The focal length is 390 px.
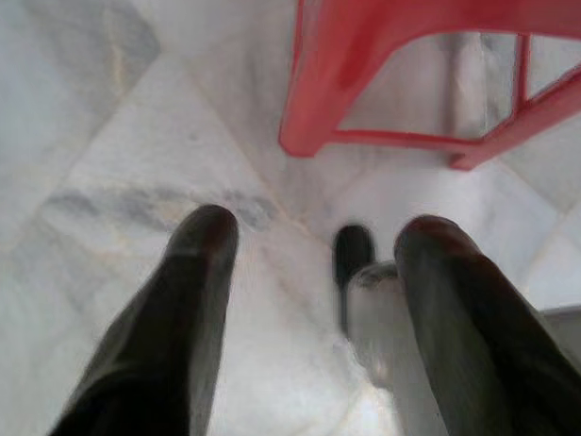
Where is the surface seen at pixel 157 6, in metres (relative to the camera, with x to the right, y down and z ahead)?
(-0.226, -0.360, 0.648)

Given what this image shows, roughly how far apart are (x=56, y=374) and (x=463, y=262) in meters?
0.780

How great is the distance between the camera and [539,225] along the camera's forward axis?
0.658 metres

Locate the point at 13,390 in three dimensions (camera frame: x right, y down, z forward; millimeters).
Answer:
(-481, 299, 665)

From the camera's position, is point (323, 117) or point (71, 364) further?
point (71, 364)

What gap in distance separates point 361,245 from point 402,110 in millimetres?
237

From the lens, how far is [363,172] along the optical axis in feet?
2.134

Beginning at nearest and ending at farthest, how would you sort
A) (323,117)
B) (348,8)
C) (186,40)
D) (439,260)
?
1. (439,260)
2. (348,8)
3. (323,117)
4. (186,40)

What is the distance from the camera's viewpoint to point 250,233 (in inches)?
25.69

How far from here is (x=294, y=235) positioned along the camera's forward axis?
652 millimetres

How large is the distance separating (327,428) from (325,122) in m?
0.514

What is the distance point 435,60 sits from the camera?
649mm

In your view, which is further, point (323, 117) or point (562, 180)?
point (562, 180)

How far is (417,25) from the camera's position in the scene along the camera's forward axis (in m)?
0.238

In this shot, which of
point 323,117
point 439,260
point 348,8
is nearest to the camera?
point 439,260

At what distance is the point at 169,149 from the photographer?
651 millimetres

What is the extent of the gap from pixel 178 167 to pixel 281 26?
29.5 cm

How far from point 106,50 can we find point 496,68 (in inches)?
26.33

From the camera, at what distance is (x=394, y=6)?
0.224m

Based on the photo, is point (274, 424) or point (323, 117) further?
point (274, 424)

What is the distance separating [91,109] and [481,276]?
2.355 feet

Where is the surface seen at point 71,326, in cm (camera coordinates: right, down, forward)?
(-37.9, 18.7, 66.1)

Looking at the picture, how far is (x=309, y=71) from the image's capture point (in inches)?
14.00
